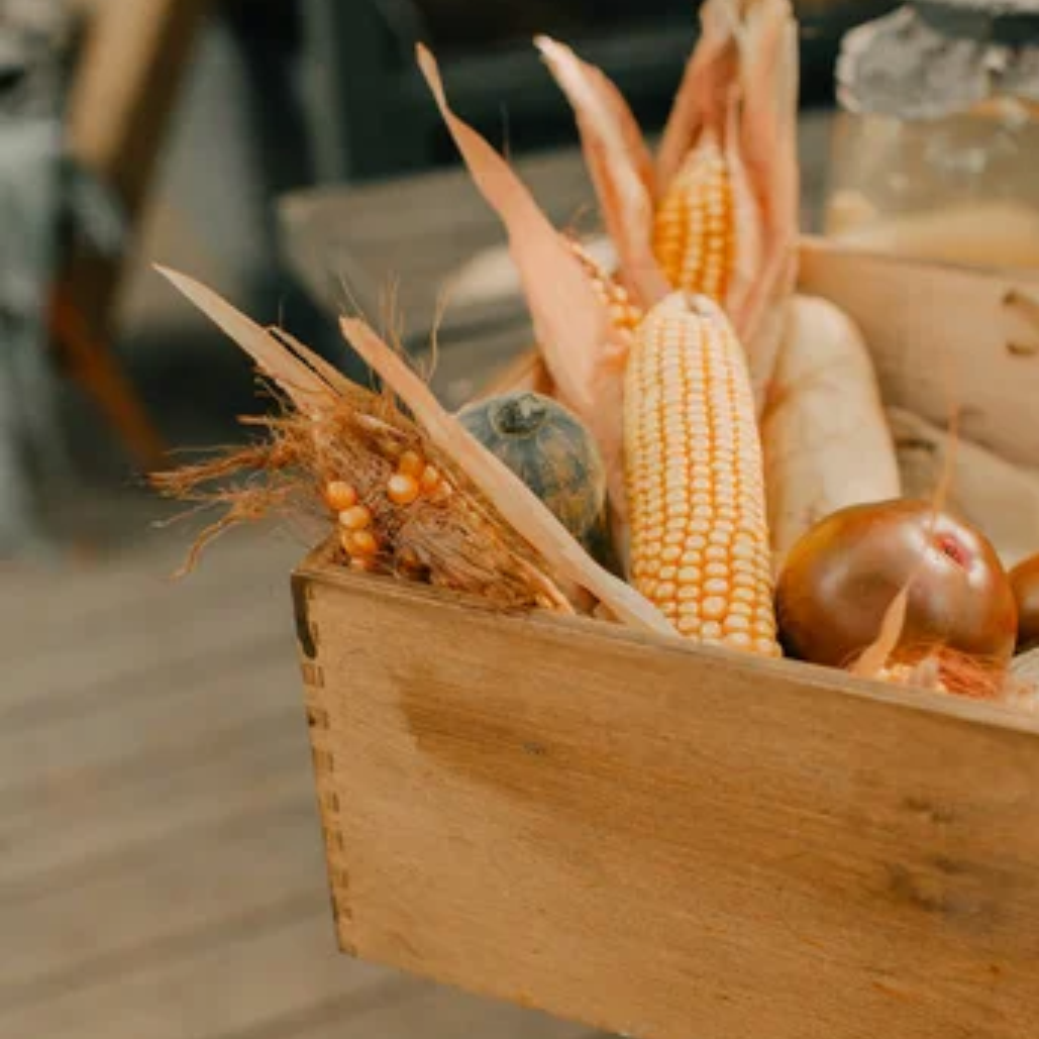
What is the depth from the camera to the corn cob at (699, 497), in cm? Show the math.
Edge pixels: (680, 293), (708, 644)
Actual span parallel to the image plane ~ 15.4 cm
Span in pixels = sqrt((708 - 680)**2 + (644 - 293)**2) = 352 px
Focal length ~ 1700 px
Depth = focal length * actual span / span in pixels = 1700 * 15.4 / 352 = 74.4 cm
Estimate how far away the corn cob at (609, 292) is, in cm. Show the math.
Edge pixels: (572, 241), (634, 332)
Actual span parallel to the image plane ~ 5.6 cm
Span in pixels = sqrt((634 - 572)**2 + (332 - 241)**2) = 110 px
Depth = focal length * actual span / span in pixels = 1700 * 5.6 / 110 = 86.5 cm
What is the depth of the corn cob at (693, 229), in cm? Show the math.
Edge pixels: (707, 133), (706, 297)
Actual span parallel to the image plane ~ 9.0 cm
Span in pixels = sqrt((707 - 706)**2 + (297 - 133)**2) = 164 px
Depth = focal length * actual span / span in pixels = 1700 * 9.0 / 164 = 93.3 cm
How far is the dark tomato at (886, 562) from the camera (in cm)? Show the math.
Edge pixels: (775, 589), (1012, 591)
Actual span parallel to the image plane ~ 9.4 cm
Span in pixels = sqrt((1012 - 775)**2 + (591 - 589)**2) = 237 px
Depth = focal length * actual span / span in pixels = 1700 * 9.4 / 237 = 67.4 cm
